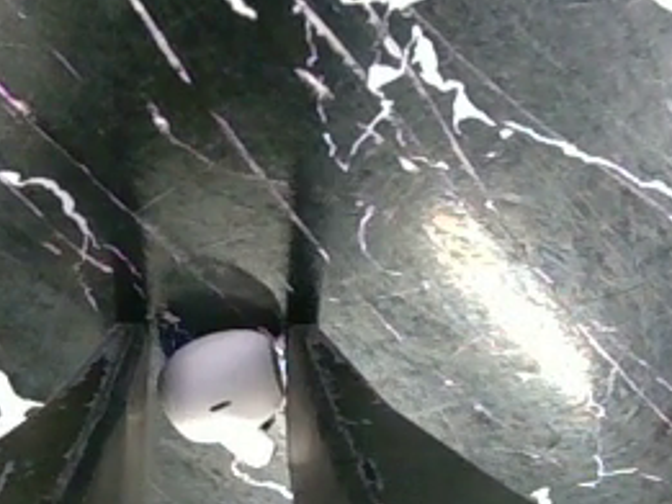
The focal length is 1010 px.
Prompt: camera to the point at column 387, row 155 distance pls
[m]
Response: 0.127 m

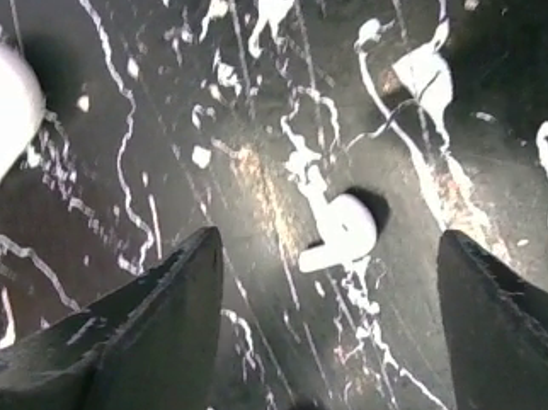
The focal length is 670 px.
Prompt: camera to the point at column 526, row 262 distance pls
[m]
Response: 0.180 m

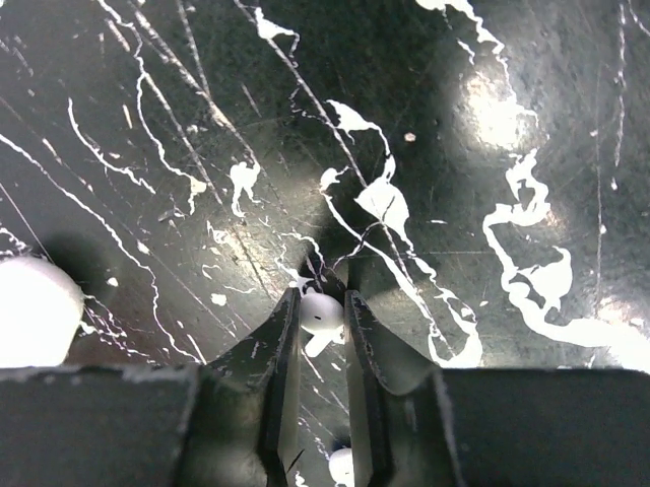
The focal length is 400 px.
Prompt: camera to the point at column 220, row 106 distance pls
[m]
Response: 0.125 m

